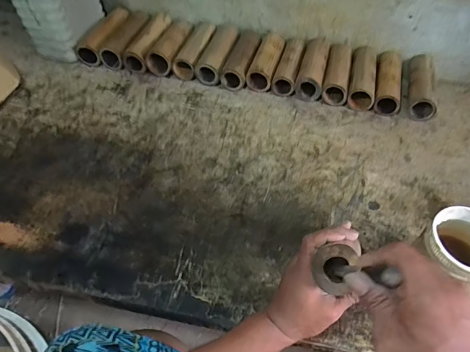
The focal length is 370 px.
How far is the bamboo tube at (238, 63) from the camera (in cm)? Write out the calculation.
Endpoints: (251, 30), (229, 89)
True size ≈ 14.5 cm
Apparent size = √((251 − 229)² + (89 − 30)²) = 63 px
Depth = focal length × true size ÷ apparent size = 370 × 14.5 ÷ 63 = 85.2 cm
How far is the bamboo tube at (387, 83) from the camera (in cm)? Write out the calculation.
Endpoints: (392, 51), (386, 115)
True size ≈ 14.6 cm
Apparent size = √((392 − 386)² + (115 − 51)²) = 64 px
Depth = focal length × true size ÷ apparent size = 370 × 14.6 ÷ 64 = 84.4 cm
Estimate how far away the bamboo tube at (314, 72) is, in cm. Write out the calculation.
Endpoints: (317, 37), (306, 100)
True size ≈ 14.5 cm
Apparent size = √((317 − 306)² + (100 − 37)²) = 64 px
Depth = focal length × true size ÷ apparent size = 370 × 14.5 ÷ 64 = 83.8 cm
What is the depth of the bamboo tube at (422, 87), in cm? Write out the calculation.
Endpoints: (419, 54), (422, 120)
True size ≈ 14.5 cm
Apparent size = √((422 − 419)² + (120 − 54)²) = 66 px
Depth = focal length × true size ÷ apparent size = 370 × 14.5 ÷ 66 = 81.3 cm
